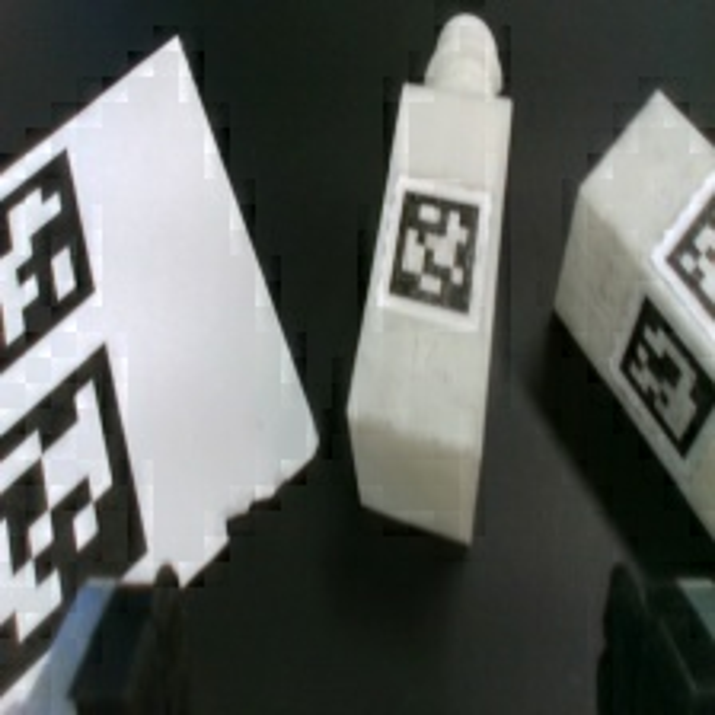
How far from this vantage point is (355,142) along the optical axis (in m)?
0.184

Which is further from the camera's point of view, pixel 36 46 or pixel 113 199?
pixel 36 46

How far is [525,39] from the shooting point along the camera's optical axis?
0.190 meters

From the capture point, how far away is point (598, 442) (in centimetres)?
13.8

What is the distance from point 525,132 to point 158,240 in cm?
13.1

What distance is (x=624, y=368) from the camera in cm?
13.5

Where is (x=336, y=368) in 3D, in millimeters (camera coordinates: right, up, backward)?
(-8, -3, -155)

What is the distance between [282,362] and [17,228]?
112 mm

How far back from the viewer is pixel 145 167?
0.191 meters

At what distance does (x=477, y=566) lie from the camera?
0.131 metres

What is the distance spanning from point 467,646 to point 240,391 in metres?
0.078

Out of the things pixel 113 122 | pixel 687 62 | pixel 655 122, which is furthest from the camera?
pixel 113 122

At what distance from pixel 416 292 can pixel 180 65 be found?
0.443 feet

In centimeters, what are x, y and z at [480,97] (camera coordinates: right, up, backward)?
(3.3, 4.0, -14.1)

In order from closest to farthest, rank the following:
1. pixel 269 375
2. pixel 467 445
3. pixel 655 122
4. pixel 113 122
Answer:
pixel 467 445
pixel 655 122
pixel 269 375
pixel 113 122

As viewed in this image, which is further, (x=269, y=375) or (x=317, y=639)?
(x=269, y=375)

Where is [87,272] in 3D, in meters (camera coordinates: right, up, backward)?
(-0.096, 0.016, -0.178)

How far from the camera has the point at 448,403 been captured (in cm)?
11.3

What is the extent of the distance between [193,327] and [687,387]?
140 mm

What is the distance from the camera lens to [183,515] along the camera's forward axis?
145 mm

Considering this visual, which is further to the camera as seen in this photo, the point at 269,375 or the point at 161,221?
the point at 161,221

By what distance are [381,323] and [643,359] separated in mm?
67

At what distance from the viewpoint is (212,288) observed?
0.169 metres
